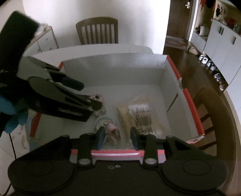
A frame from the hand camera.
how far away is the spot at pixel (x=110, y=131) from the camera in this shot
Measure in centimeters. A rough figure will do.

20

how far away is the spot at pixel (x=188, y=50) from the camera in this shot
Measure in centimeters. A rough figure will do.

189

how far away is the spot at pixel (x=207, y=78) from the camera in this shot
Measure in centimeters. A rough figure will do.

142

how far away is the spot at pixel (x=175, y=93) from the camera in this shot
Measure in centimeters. A rough figure will do.

22

